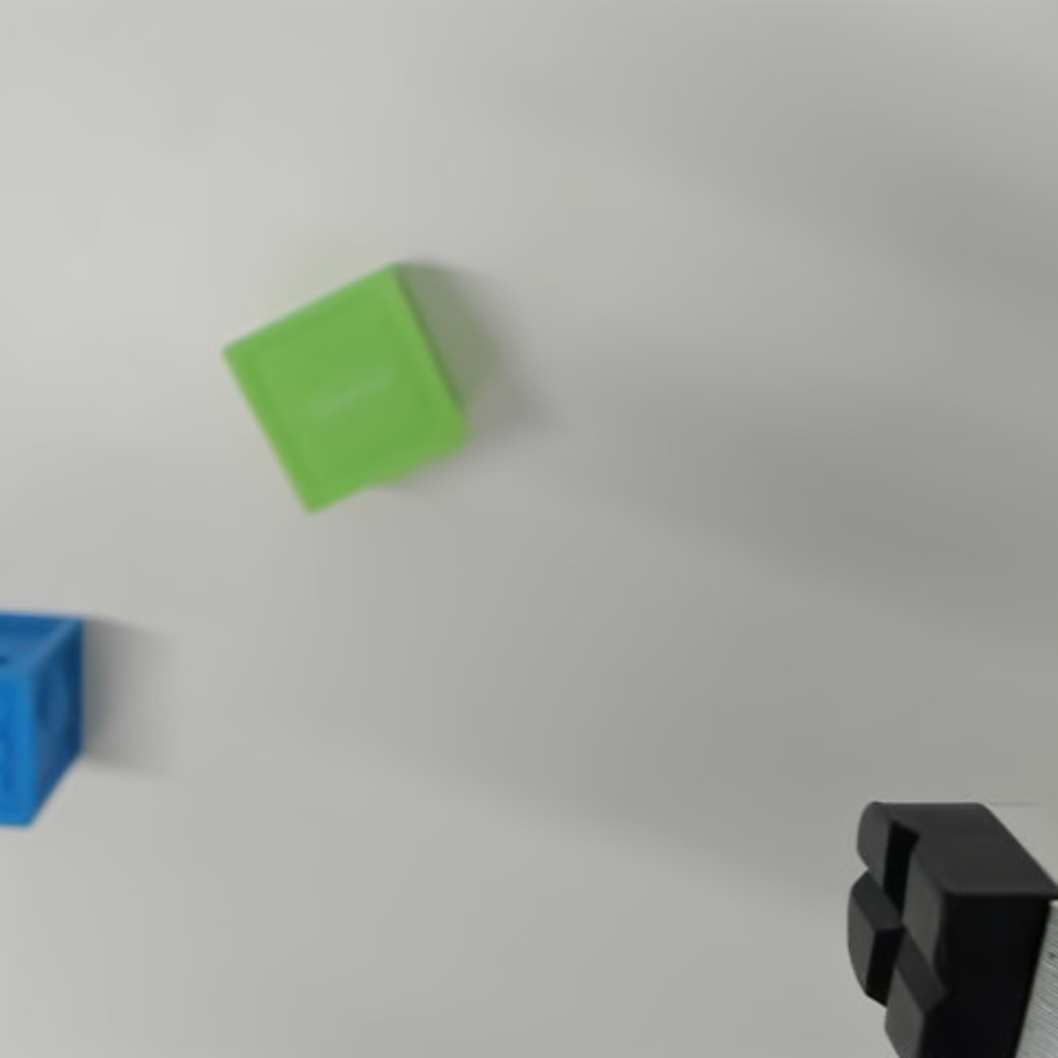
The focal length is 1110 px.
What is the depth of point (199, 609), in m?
0.392
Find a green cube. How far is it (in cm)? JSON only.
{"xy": [342, 380], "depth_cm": 32.2}
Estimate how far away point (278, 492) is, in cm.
38.2
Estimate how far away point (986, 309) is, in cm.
36.7
